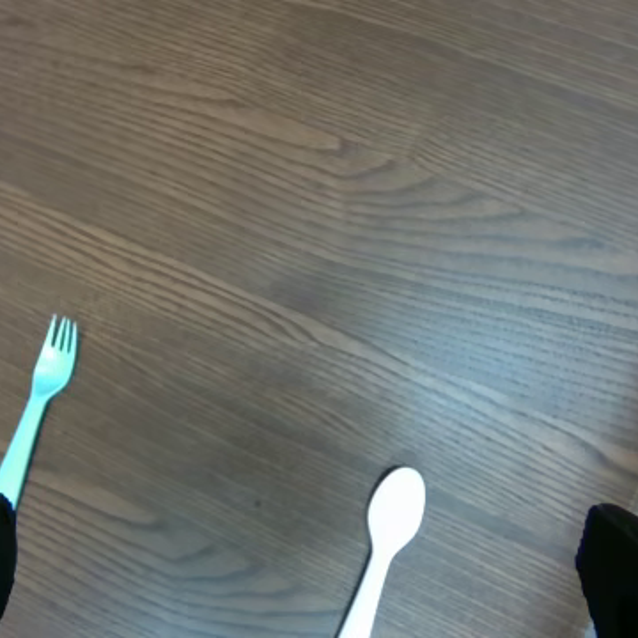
> If this photo were printed and then turned round through a half circle, which side would the fork at (59, 348) be on, left or right?
Right
> If the robot clears objects from right to left in the image, which does it pick first, the fork at (59, 348) or the white spoon at (397, 504)?
The white spoon
